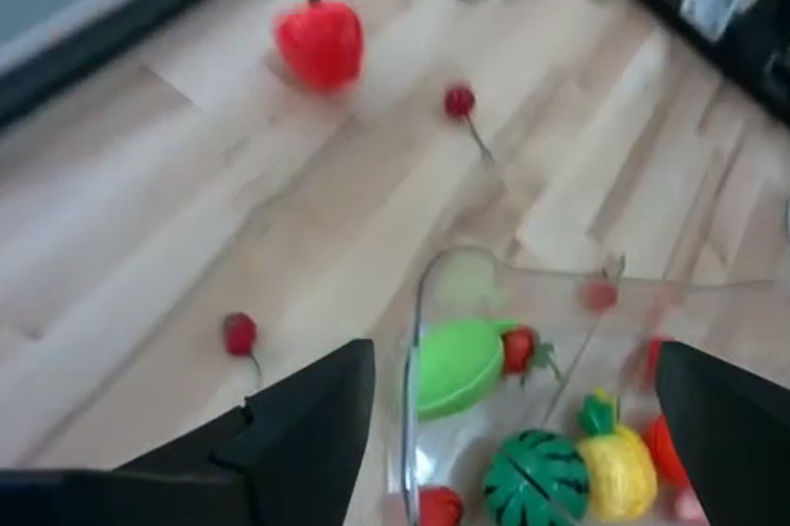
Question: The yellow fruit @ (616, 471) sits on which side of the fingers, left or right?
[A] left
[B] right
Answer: B

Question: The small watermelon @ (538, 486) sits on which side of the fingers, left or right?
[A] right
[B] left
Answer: A

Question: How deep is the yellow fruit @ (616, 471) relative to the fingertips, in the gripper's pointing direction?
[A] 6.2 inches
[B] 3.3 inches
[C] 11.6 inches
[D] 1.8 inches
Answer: A

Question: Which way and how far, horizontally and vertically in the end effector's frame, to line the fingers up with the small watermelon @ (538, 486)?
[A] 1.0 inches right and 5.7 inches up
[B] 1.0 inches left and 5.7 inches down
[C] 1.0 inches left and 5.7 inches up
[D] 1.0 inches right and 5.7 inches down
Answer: D

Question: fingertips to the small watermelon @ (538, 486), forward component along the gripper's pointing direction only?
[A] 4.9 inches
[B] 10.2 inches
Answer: A

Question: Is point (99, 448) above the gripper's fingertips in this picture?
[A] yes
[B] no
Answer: B

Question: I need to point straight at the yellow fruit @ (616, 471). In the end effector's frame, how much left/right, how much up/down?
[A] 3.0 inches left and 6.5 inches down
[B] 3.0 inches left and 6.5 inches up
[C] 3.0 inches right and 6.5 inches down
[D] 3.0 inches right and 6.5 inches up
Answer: C

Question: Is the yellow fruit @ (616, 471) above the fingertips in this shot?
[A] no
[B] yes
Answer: A

